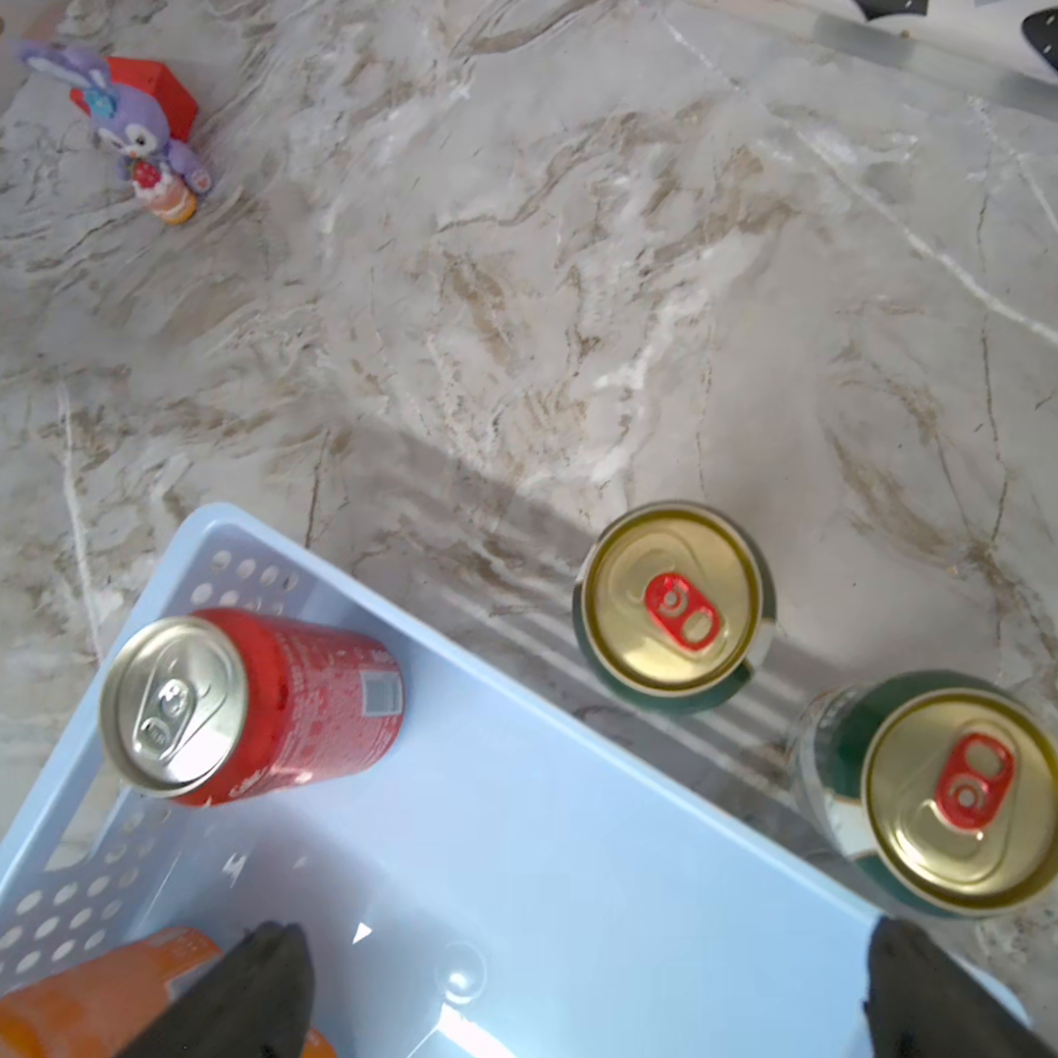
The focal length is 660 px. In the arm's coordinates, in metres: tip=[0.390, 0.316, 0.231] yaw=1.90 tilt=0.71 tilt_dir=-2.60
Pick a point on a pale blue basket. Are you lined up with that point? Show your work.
Pale blue basket: pixel (593, 968)
Going straight down, the gripper lands at: (677, 810)
Offset right in the image ≈ -0.038 m
Offset up in the image ≈ -0.062 m
Image right, in the arm's axes = (cos(yaw), sin(yaw)) = (cos(1.90), sin(1.90)) = (-0.323, 0.946)
Image up, in the arm's axes = (-sin(yaw), cos(yaw)) = (-0.946, -0.323)
Move = offset right × image right + offset up × image up = -0.038 × (-0.323, 0.946) + (-0.062) × (-0.946, -0.323) = (0.071, -0.016) m
Goal = tip + move = (0.390, 0.316) + (0.071, -0.016) = (0.461, 0.300) m
Distance to move = √(0.071² + (-0.016)²) = 0.073 m
Lined up (within 0.02 m)? 0.073 ≥ 0.02, so no
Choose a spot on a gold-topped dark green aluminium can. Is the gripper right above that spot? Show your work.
Gold-topped dark green aluminium can: pixel (671, 604)
Going straight down, the gripper lands at: (677, 810)
Offset right in the image ≈ 0.006 m
Offset up in the image ≈ 0.065 m
Image right, in the arm's axes = (cos(yaw), sin(yaw)) = (cos(1.90), sin(1.90)) = (-0.323, 0.946)
Image up, in the arm's axes = (-sin(yaw), cos(yaw)) = (-0.946, -0.323)
Move = offset right × image right + offset up × image up = 0.006 × (-0.323, 0.946) + 0.065 × (-0.946, -0.323) = (-0.063, -0.015) m
Goal = tip + move = (0.390, 0.316) + (-0.063, -0.015) = (0.327, 0.301) m
Distance to move = √((-0.063)² + (-0.015)²) = 0.065 m
Lined up (within 0.02 m)? 0.065 ≥ 0.02, so no
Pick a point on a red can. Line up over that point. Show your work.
Red can: pixel (245, 702)
Going straight down, the gripper lands at: (677, 810)
Offset right in the image ≈ -0.133 m
Offset up in the image ≈ 0.039 m
Image right, in the arm's axes = (cos(yaw), sin(yaw)) = (cos(1.90), sin(1.90)) = (-0.323, 0.946)
Image up, in the arm's axes = (-sin(yaw), cos(yaw)) = (-0.946, -0.323)
Move = offset right × image right + offset up × image up = -0.133 × (-0.323, 0.946) + 0.039 × (-0.946, -0.323) = (0.006, -0.138) m
Goal = tip + move = (0.390, 0.316) + (0.006, -0.138) = (0.396, 0.178) m
Distance to move = √(0.006² + (-0.138)²) = 0.138 m
Lined up already (within 0.02 m)? 0.138 ≥ 0.02, so no
